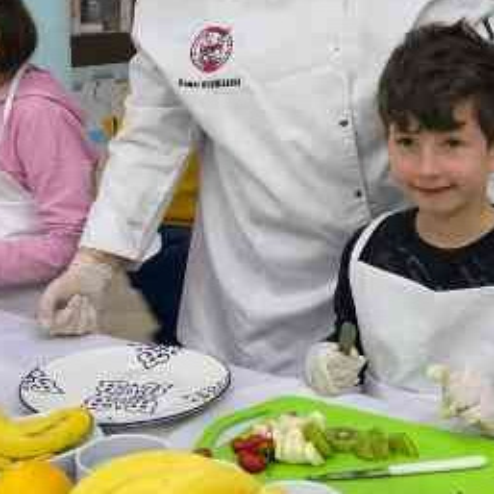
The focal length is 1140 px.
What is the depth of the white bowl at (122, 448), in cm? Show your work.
Opposite edges: (74, 470), (164, 439)
True size ≈ 8.7 cm
Apparent size = sqrt((164 - 74)^2 + (470 - 439)^2) = 95 px
Depth = focal length * true size / apparent size = 1140 * 8.7 / 95 = 104.4 cm
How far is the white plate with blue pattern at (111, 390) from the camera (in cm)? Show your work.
Opposite edges: (19, 390), (231, 379)
True size ≈ 24.6 cm
Apparent size = sqrt((231 - 19)^2 + (390 - 379)^2) = 212 px
Depth = focal length * true size / apparent size = 1140 * 24.6 / 212 = 132.3 cm
